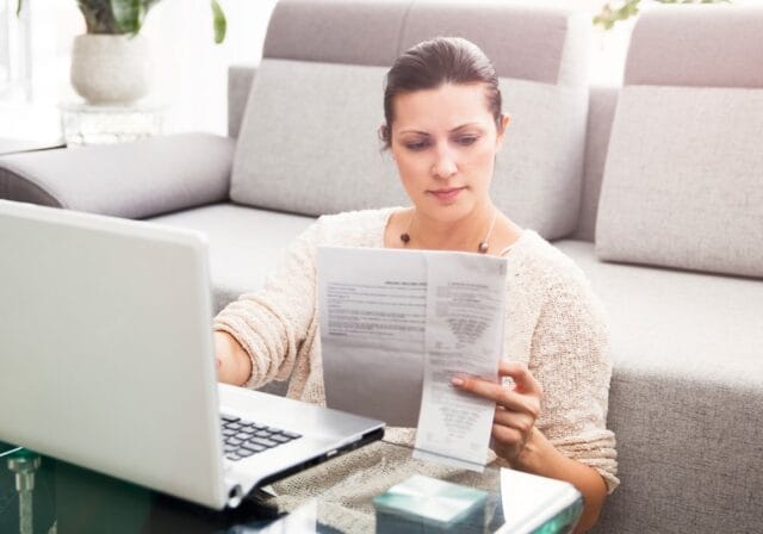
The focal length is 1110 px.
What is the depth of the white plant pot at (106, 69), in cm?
299.4
